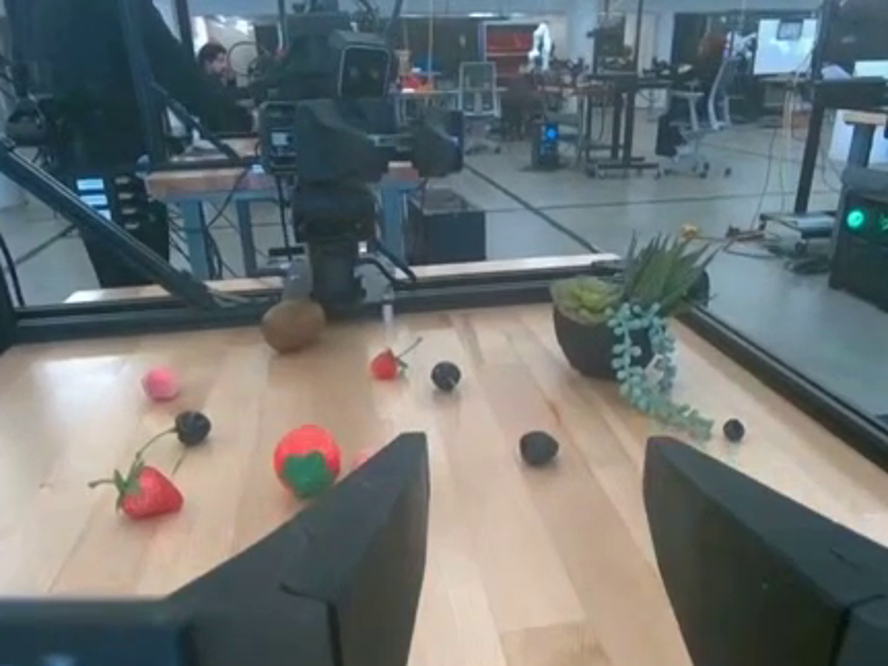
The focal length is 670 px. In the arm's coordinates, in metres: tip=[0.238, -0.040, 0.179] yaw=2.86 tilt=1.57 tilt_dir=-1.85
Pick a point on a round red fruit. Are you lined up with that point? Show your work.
Round red fruit: pixel (305, 458)
Where the gripper would land, going straight down: below the image
Offset right in the image ≈ -0.111 m
Offset up in the image ≈ 0.273 m
Image right, in the arm's axes = (cos(yaw), sin(yaw)) = (cos(2.86), sin(2.86)) = (-0.961, 0.278)
Image up, in the arm's axes = (-sin(yaw), cos(yaw)) = (-0.278, -0.961)
Move = offset right × image right + offset up × image up = -0.111 × (-0.961, 0.278) + 0.273 × (-0.278, -0.961) = (0.031, -0.293) m
Goal = tip + move = (0.238, -0.040) + (0.031, -0.293) = (0.269, -0.333) m
Distance to move = √(0.031² + (-0.293)²) = 0.295 m
Lined up (within 0.02 m)? 0.295 ≥ 0.02, so no
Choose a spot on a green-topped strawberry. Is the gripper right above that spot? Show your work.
Green-topped strawberry: pixel (149, 491)
Where the gripper would land, going straight down: below the image
Offset right in the image ≈ -0.205 m
Offset up in the image ≈ 0.258 m
Image right, in the arm's axes = (cos(yaw), sin(yaw)) = (cos(2.86), sin(2.86)) = (-0.961, 0.278)
Image up, in the arm's axes = (-sin(yaw), cos(yaw)) = (-0.278, -0.961)
Move = offset right × image right + offset up × image up = -0.205 × (-0.961, 0.278) + 0.258 × (-0.278, -0.961) = (0.125, -0.305) m
Goal = tip + move = (0.238, -0.040) + (0.125, -0.305) = (0.363, -0.345) m
Distance to move = √(0.125² + (-0.305)²) = 0.330 m
Lined up (within 0.02 m)? 0.330 ≥ 0.02, so no
